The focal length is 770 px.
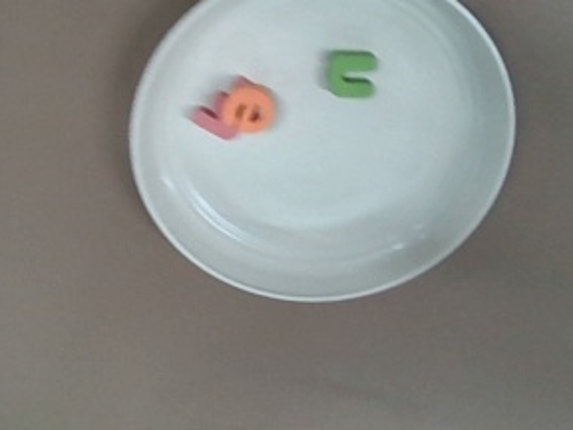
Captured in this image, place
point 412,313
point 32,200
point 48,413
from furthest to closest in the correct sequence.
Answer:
point 48,413, point 412,313, point 32,200

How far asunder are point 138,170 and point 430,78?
0.161m

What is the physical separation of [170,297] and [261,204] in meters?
0.090

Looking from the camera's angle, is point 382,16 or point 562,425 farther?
point 562,425

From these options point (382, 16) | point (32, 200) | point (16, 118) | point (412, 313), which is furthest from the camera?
point (412, 313)

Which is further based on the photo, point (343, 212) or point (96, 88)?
point (343, 212)

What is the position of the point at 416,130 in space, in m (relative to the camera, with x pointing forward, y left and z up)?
(0.422, -0.070, 0.046)

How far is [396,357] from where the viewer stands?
51.7cm

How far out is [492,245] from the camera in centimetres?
47.2

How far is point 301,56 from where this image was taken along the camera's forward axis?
396 mm

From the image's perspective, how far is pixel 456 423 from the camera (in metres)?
0.553

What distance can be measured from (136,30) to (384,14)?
12.6cm

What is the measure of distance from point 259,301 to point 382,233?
91mm

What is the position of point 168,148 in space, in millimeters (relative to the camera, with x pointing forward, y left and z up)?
(415, 65, 36)

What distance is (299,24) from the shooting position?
386 millimetres

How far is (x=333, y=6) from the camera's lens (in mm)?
381

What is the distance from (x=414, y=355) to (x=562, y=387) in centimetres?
10.8

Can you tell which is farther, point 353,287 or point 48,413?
point 48,413

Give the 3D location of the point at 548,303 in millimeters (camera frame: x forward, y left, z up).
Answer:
(498, -164, -56)

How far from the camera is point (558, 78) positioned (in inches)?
16.33

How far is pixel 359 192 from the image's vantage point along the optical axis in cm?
44.3

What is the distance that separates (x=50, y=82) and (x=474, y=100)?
0.223 meters

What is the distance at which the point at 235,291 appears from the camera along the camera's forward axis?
1.582ft
